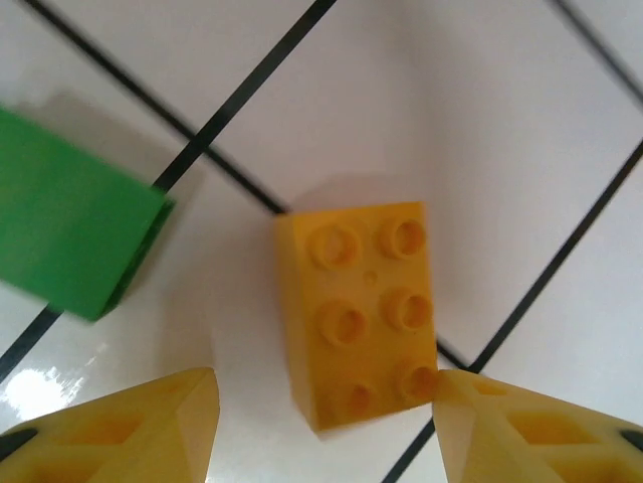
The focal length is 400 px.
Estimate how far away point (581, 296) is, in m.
0.121
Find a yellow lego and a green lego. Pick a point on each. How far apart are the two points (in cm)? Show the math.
Yellow lego: pixel (357, 312), depth ≈ 8.7 cm
Green lego: pixel (70, 242), depth ≈ 8.1 cm
Difference in the image plane ≈ 6.1 cm
Depth difference = 8.7 - 8.1 = 0.6 cm
Distance = √(difference in the image plane² + depth difference²) = √(6.1² + 0.6²) = 6.1 cm
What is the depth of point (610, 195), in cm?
12.2
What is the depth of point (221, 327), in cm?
10.3
